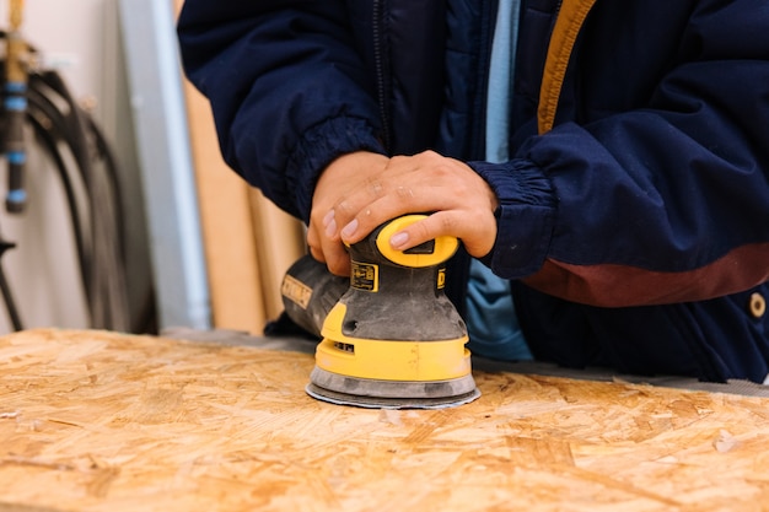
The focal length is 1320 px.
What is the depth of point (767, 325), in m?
1.147
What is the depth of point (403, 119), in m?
1.157
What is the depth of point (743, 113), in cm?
98.3
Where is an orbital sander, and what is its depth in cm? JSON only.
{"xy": [383, 325], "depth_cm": 94.6}
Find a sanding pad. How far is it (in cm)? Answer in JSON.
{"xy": [391, 392], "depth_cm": 94.2}
